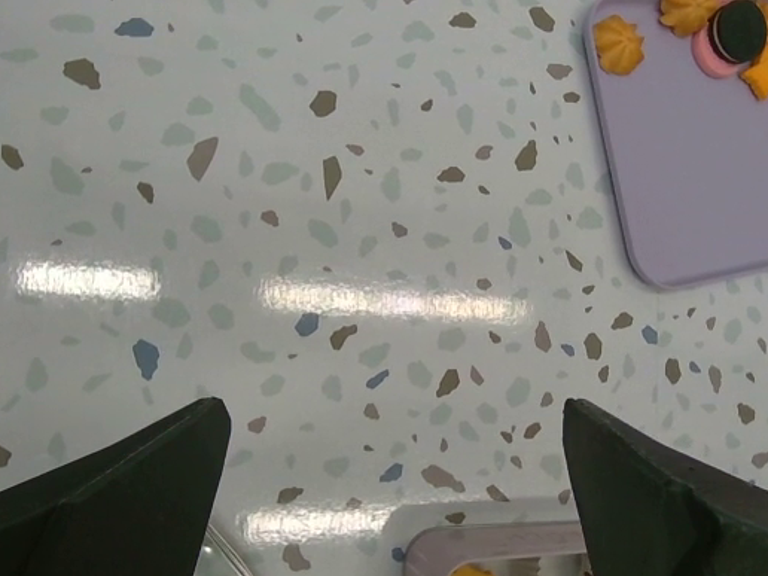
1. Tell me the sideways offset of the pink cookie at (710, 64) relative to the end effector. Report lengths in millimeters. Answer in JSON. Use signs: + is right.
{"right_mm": 231}
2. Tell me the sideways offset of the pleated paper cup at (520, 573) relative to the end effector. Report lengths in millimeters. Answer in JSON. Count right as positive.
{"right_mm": 66}
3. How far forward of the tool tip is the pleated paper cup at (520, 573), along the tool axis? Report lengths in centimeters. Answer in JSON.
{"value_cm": 3.5}
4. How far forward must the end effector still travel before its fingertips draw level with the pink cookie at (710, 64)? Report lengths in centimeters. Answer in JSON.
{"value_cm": 35.5}
